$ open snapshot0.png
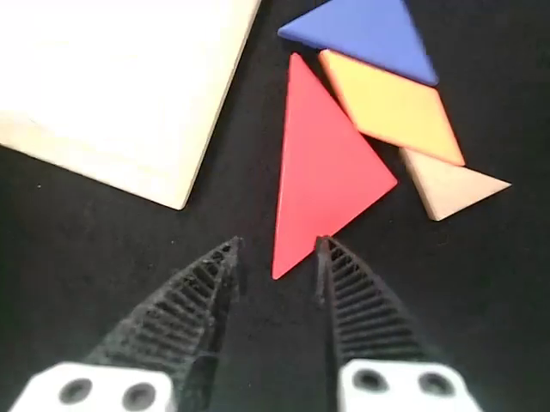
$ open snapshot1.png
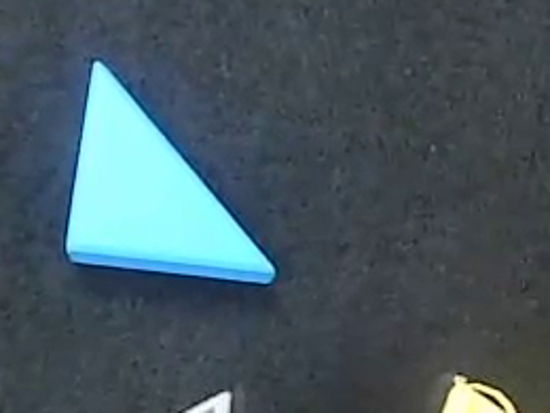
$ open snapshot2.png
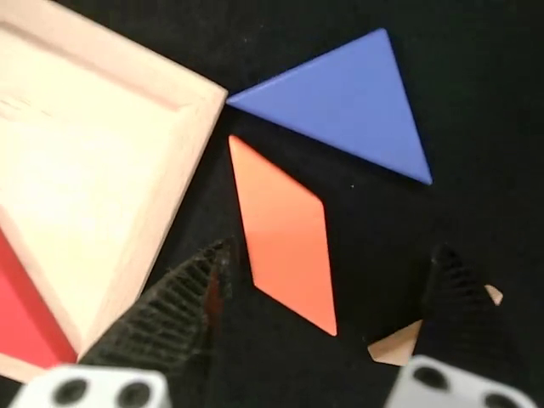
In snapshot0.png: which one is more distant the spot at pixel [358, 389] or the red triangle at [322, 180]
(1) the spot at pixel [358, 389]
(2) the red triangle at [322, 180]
2
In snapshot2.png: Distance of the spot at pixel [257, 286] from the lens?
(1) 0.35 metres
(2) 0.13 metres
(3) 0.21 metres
2
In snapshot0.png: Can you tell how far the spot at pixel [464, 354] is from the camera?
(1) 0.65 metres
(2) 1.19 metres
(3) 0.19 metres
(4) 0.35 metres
3
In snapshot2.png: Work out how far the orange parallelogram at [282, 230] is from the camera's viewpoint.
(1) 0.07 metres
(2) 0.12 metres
2
